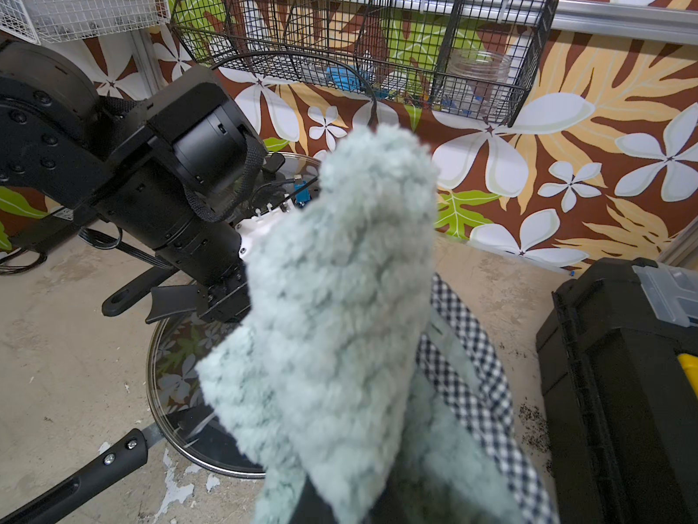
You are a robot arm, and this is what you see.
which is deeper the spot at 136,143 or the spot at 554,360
spot at 554,360
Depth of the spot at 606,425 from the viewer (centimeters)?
29.9
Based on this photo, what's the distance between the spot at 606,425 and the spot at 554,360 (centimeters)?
12.9
